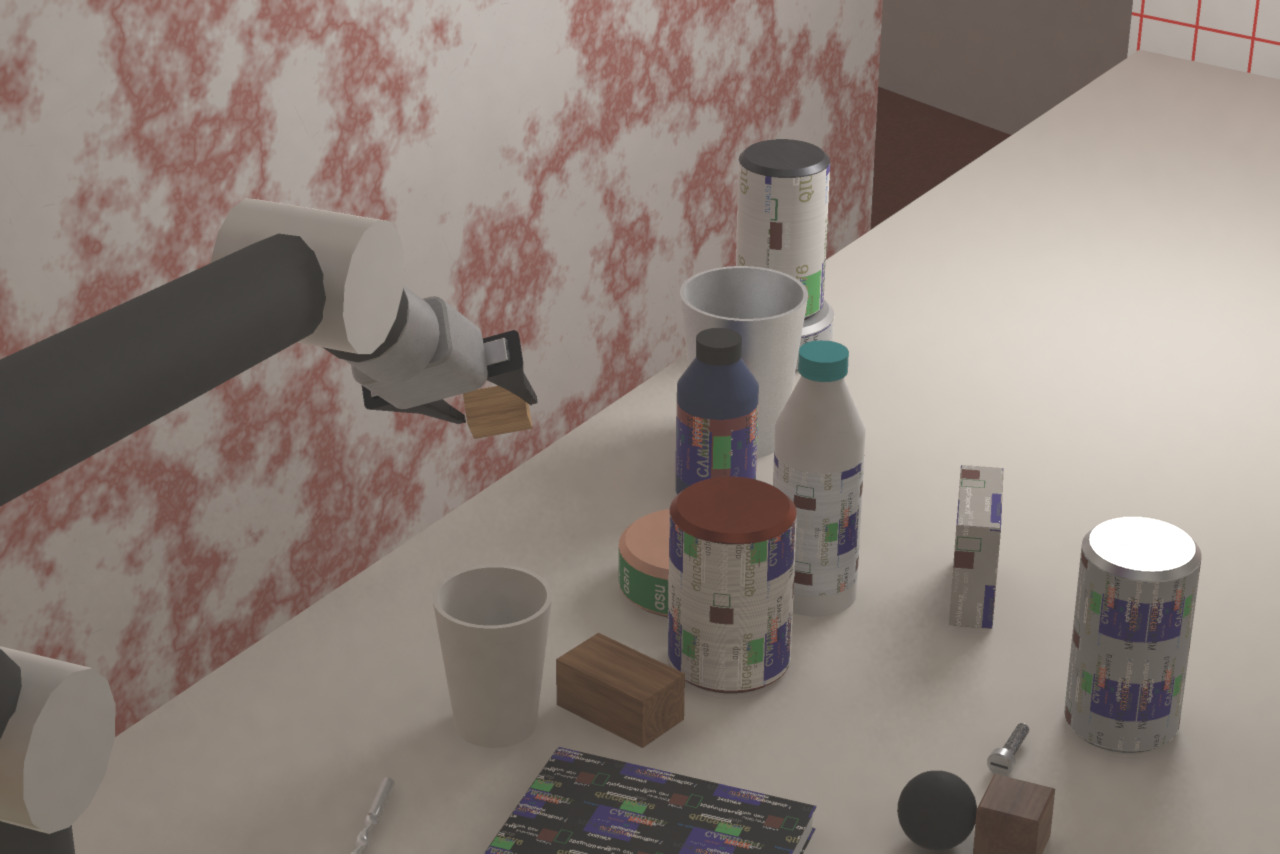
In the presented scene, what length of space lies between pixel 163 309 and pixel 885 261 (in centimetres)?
95.2

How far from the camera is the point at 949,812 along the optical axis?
1322mm

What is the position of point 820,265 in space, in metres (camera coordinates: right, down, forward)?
(0.132, -0.118, 1.827)

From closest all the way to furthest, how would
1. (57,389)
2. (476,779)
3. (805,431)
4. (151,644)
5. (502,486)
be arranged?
1. (57,389)
2. (476,779)
3. (805,431)
4. (502,486)
5. (151,644)

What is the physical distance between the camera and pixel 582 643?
1465 millimetres

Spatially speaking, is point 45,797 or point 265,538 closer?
point 45,797

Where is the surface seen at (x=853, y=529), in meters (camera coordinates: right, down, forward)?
(0.131, 0.063, 1.534)

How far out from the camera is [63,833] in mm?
1115

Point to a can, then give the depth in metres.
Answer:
(785, 212), 1.790 metres

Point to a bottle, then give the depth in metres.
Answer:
(822, 478), 1.505 metres

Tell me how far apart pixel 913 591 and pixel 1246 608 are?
0.207 meters

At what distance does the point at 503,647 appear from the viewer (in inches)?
54.56

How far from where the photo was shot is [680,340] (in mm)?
2472

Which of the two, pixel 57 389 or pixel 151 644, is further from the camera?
pixel 151 644

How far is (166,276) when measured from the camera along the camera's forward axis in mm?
1814

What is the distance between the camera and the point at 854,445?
59.17 inches

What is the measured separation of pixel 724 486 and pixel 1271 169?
3.018 ft

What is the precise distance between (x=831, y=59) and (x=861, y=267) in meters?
0.619

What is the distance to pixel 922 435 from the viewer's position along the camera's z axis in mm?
1760
